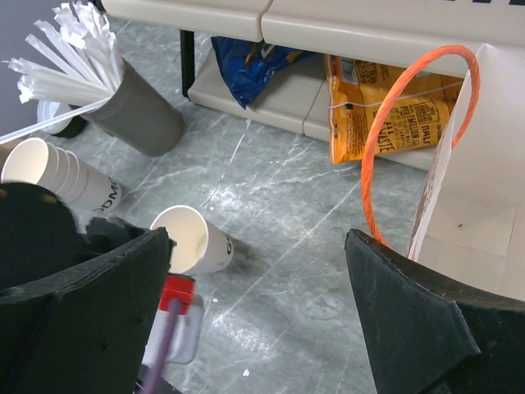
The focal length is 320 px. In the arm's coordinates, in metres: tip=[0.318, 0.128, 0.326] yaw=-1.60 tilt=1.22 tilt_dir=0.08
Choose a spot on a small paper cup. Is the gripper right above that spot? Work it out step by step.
Small paper cup: pixel (184, 225)
Where the gripper would land: (338, 281)
Error right in the picture ≈ -0.189 m
Error up in the picture ≈ 0.072 m
Picture right, in the arm's axes = (cos(yaw), sin(yaw)) = (cos(-1.60), sin(-1.60)) = (-0.029, -1.000)
Picture up, in the arm's axes = (-sin(yaw), cos(yaw)) = (1.000, -0.029)
Move = error right × picture right + error up × picture up = -0.189 × (-0.029, -1.000) + 0.072 × (1.000, -0.029) = (0.077, 0.187) m
New position = tip + move = (0.318, 0.128) + (0.077, 0.187) = (0.395, 0.315) m
Length of the move = √(0.077² + 0.187²) = 0.202 m
Lined up (within 0.02 m)? 0.202 ≥ 0.02, so no
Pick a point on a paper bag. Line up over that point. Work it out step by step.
Paper bag: pixel (469, 225)
Where the gripper would land: (338, 281)
Error right in the picture ≈ 0.168 m
Error up in the picture ≈ 0.065 m
Picture right, in the arm's axes = (cos(yaw), sin(yaw)) = (cos(-1.60), sin(-1.60)) = (-0.029, -1.000)
Picture up, in the arm's axes = (-sin(yaw), cos(yaw)) = (1.000, -0.029)
Move = error right × picture right + error up × picture up = 0.168 × (-0.029, -1.000) + 0.065 × (1.000, -0.029) = (0.060, -0.170) m
New position = tip + move = (0.318, 0.128) + (0.060, -0.170) = (0.378, -0.042) m
Length of the move = √(0.060² + (-0.170)²) = 0.180 m
Already lined up (within 0.02 m)? 0.180 ≥ 0.02, so no
